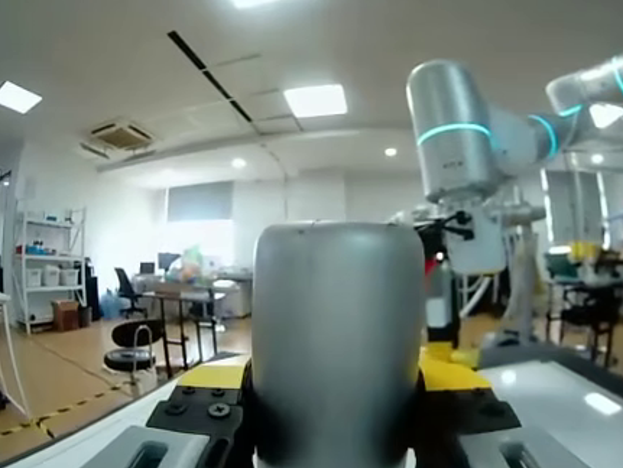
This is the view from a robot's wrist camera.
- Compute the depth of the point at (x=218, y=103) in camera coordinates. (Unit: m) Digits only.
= 3.0
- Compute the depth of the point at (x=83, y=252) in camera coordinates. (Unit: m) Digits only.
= 3.7
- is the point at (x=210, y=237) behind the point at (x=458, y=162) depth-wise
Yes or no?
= yes
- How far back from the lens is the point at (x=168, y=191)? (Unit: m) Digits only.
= 5.5
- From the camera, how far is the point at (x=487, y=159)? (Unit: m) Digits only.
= 0.3
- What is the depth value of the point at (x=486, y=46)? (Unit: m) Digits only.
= 1.9
